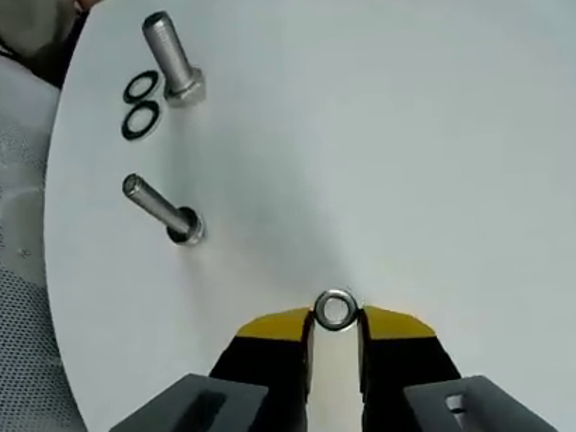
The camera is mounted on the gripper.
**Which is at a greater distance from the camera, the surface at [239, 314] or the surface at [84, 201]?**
the surface at [84, 201]

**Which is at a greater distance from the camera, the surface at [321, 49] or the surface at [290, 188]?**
the surface at [321, 49]

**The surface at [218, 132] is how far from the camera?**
~7.2 inches

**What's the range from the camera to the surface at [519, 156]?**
~5.9 inches

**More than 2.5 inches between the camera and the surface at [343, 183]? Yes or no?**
yes

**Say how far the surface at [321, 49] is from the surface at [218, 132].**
~4.0 inches

